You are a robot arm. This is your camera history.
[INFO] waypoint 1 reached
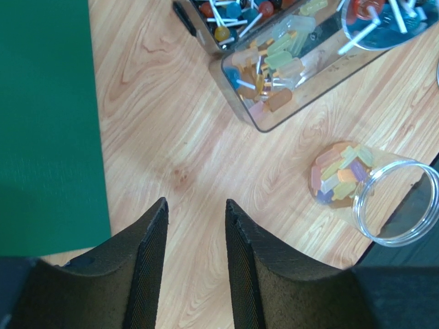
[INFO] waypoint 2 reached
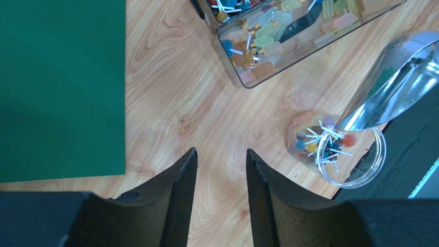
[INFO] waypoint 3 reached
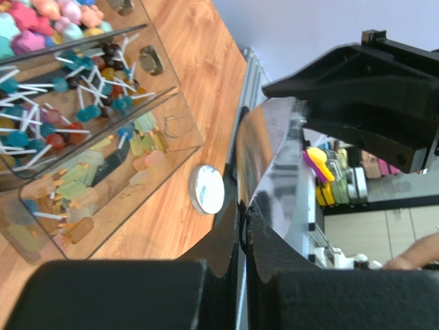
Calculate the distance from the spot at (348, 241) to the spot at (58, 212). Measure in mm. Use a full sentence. A string stretched from the spot at (348, 241) to the spot at (58, 212) would measure 4312mm.
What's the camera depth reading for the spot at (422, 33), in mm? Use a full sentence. Seen from the camera, the spot at (422, 33) lies at a depth of 706mm.
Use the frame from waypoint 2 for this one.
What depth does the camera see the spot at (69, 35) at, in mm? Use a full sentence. Along the camera's viewing axis, the spot at (69, 35) is 276mm out.
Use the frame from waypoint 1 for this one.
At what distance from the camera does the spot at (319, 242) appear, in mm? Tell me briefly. The depth at the spot at (319, 242) is 397mm.
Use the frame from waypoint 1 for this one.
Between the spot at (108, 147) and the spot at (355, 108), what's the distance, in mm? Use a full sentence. The Euclidean distance from the spot at (108, 147) to the spot at (355, 108) measures 286mm.
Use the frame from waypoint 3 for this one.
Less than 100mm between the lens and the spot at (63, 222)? no
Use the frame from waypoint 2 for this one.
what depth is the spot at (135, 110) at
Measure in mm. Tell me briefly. Measured from the camera, the spot at (135, 110) is 310mm away.
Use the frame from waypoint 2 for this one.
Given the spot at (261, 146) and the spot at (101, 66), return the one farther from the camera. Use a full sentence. Comparing the spot at (261, 146) with the spot at (101, 66), the object at greater depth is the spot at (261, 146).
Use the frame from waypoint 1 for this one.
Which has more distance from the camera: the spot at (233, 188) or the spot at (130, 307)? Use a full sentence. In terms of distance to the camera, between the spot at (130, 307) and the spot at (233, 188) the larger belongs to the spot at (233, 188).
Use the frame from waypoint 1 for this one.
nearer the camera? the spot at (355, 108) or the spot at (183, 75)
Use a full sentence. Between the spot at (355, 108) and the spot at (183, 75), the one that comes first in depth is the spot at (183, 75).
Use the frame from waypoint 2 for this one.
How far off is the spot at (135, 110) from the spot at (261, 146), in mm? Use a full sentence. A straight line from the spot at (261, 146) to the spot at (135, 110) would be 192mm long.
